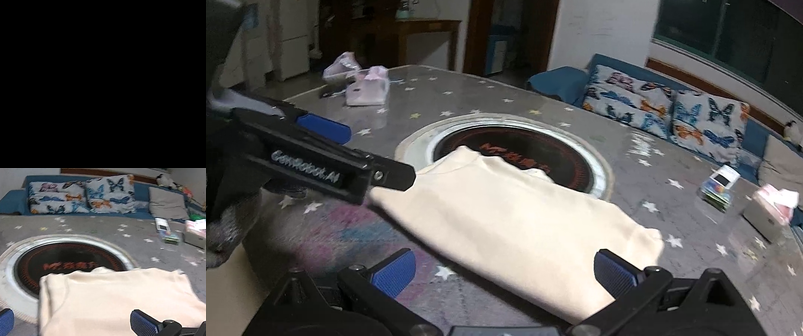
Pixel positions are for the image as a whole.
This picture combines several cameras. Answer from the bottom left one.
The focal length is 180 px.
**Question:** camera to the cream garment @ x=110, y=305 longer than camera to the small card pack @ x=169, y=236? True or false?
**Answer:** false

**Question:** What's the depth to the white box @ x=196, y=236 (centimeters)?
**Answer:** It's about 58.0 centimeters away.

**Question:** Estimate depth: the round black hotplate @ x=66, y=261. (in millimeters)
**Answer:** The camera is 390 millimeters from the round black hotplate @ x=66, y=261.

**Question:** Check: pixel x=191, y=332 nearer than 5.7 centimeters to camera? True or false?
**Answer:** false

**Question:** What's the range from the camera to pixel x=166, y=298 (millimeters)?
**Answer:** Depth: 283 millimeters.

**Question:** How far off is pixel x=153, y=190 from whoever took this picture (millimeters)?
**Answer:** About 2294 millimeters from the camera.

